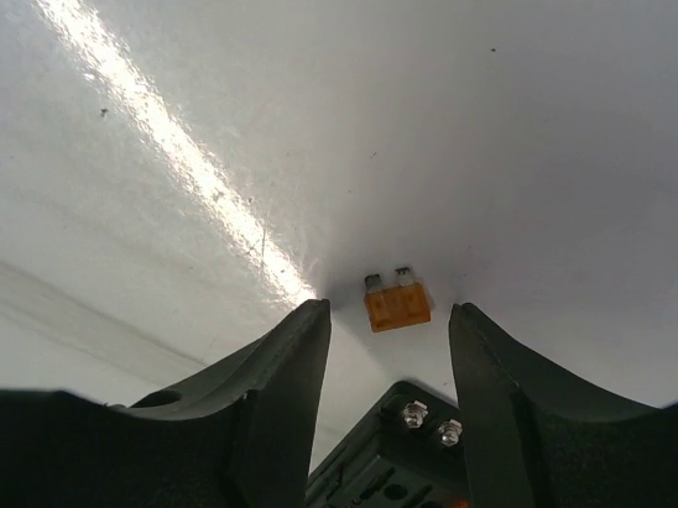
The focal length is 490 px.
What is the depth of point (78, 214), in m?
0.143
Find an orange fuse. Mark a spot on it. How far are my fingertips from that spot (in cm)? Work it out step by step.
Where the fingertips would meet: at (379, 311), depth ≈ 14.9 cm
Orange fuse: at (397, 303), depth ≈ 15.2 cm
Ahead = object depth − fingertip depth = 15.2 − 14.9 = 0.3 cm
Right of the fingertips ≈ 0.5 cm
Down from the fingertips ≈ -0.2 cm
Straight-line distance = √(ahead² + right² + down²) = √(0.3² + 0.5² + (-0.2)²) = 0.6 cm
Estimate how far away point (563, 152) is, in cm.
13.2
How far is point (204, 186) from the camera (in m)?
0.138
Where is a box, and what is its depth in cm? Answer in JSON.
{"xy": [395, 497], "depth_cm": 16.8}
